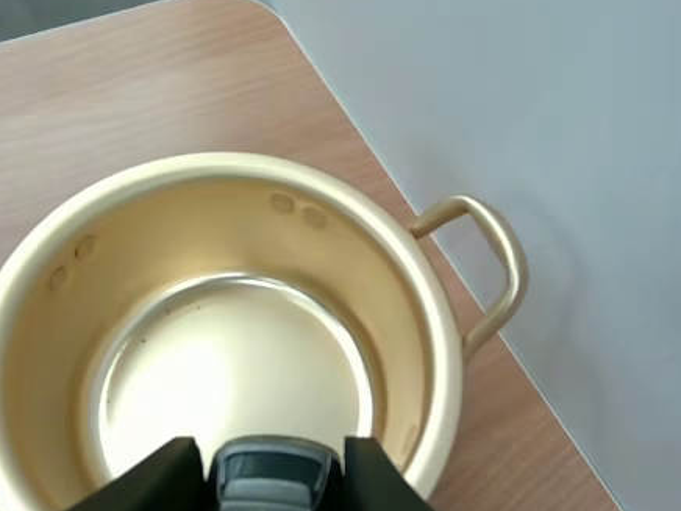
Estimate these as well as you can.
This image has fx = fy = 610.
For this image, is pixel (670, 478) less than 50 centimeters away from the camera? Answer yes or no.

Yes.

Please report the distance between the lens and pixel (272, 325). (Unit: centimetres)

28.4

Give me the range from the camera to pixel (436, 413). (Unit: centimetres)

19.9

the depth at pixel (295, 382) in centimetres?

27.1

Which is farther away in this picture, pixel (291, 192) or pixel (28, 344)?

pixel (291, 192)

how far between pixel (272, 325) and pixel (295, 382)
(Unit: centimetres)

3.0

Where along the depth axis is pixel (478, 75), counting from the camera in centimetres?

23.9

